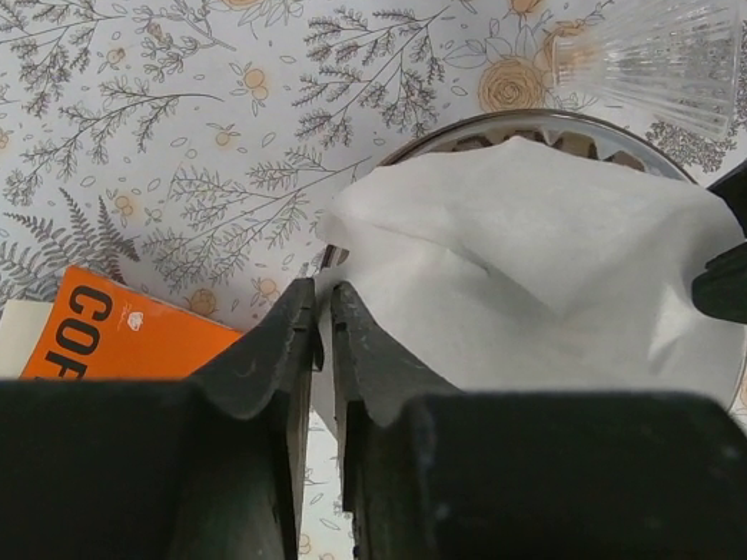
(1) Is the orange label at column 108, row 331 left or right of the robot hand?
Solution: left
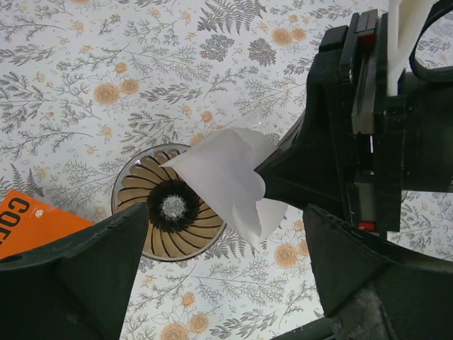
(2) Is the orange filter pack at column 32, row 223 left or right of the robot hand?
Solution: left
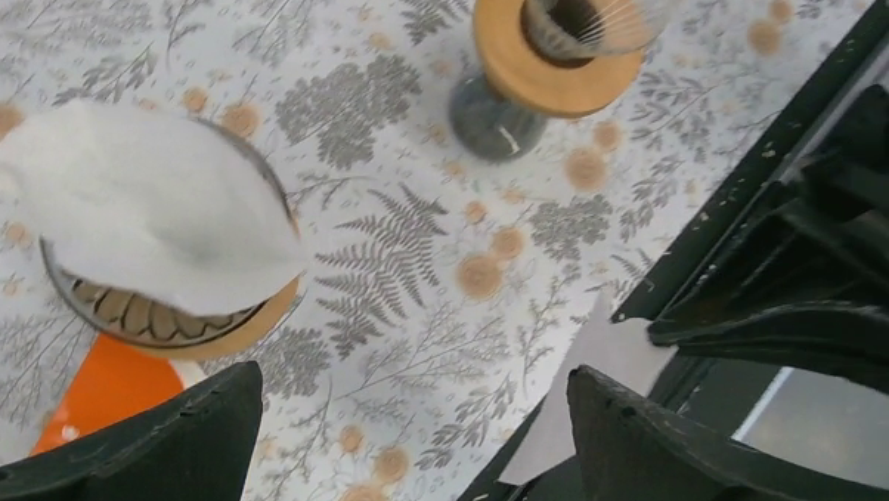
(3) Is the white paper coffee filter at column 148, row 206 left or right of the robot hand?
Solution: left
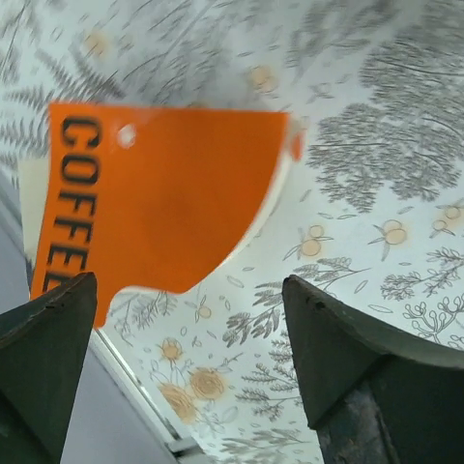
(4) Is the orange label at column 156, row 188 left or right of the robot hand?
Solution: left
